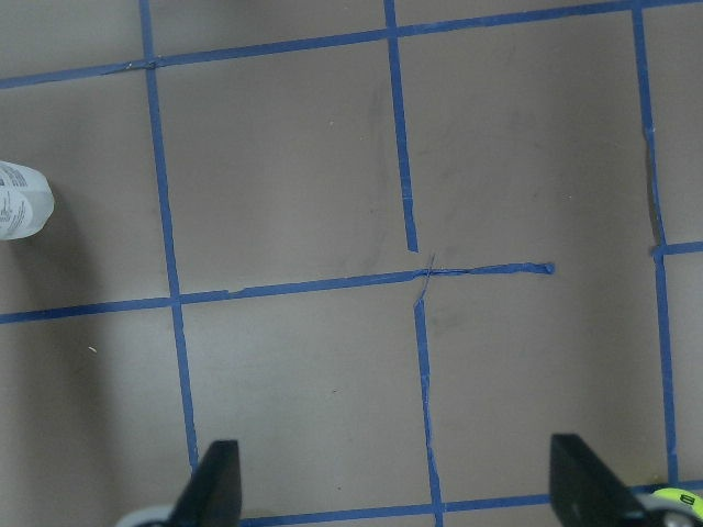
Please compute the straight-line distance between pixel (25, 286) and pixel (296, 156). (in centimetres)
That's roughly 31.0 centimetres.
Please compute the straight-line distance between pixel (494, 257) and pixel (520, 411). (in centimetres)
That's roughly 15.6 centimetres.
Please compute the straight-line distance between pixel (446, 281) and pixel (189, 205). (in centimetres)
That's roughly 26.9 centimetres.
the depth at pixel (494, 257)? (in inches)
About 19.9 inches from the camera.
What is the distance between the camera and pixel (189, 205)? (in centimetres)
The camera is 51.4 centimetres from pixel (189, 205).
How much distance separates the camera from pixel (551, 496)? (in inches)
Close to 5.7 inches.
